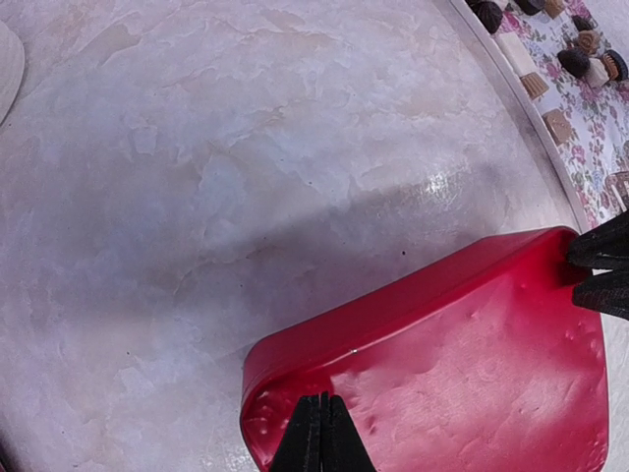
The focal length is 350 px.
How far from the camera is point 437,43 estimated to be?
0.686ft

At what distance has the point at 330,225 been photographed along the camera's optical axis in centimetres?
18.4

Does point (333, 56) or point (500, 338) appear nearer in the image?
point (500, 338)

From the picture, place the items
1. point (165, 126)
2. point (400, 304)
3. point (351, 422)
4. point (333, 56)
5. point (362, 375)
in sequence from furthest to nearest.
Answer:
1. point (333, 56)
2. point (165, 126)
3. point (400, 304)
4. point (362, 375)
5. point (351, 422)

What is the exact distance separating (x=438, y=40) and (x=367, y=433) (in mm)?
243

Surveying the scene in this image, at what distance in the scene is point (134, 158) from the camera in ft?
0.550

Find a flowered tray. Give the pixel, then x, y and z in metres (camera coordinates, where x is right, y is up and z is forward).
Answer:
[600, 129], at (0.262, 0.099, 0.234)

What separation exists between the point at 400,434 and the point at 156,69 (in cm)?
22.4

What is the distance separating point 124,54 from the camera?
17.0 cm

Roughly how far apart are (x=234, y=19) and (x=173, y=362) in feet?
0.669

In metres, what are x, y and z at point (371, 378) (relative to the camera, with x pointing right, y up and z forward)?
(0.020, -0.051, 0.118)

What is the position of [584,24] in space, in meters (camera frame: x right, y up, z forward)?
(0.285, 0.226, 0.240)

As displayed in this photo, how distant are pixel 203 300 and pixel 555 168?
0.258m

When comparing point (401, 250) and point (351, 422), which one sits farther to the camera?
point (401, 250)

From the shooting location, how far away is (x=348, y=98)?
192mm

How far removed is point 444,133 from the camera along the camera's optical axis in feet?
0.663

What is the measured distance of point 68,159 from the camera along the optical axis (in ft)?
0.525

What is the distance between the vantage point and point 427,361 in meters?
0.123
